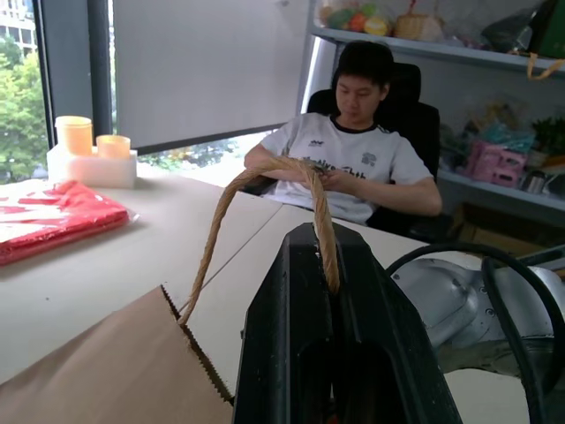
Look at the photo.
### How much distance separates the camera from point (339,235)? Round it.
8 centimeters

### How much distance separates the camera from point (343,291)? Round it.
6 centimeters

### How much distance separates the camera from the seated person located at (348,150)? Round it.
111 centimeters

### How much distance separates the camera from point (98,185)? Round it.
66 centimeters

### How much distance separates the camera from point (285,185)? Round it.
116 centimeters

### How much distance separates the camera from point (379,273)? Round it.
7 centimeters

